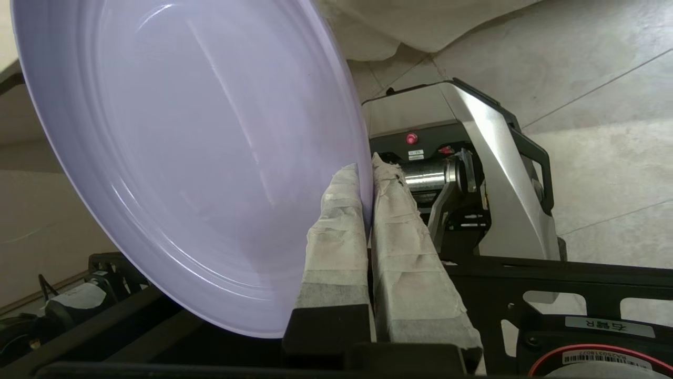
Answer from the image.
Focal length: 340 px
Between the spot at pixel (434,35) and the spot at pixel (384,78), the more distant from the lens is the spot at pixel (384,78).
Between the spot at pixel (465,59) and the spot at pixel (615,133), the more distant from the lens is the spot at pixel (465,59).
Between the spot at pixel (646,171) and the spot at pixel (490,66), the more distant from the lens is the spot at pixel (490,66).
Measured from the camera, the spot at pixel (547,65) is 88.3 cm away.
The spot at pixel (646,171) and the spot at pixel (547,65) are 35.4 cm apart.
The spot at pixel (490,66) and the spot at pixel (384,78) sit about 32.9 cm from each other.
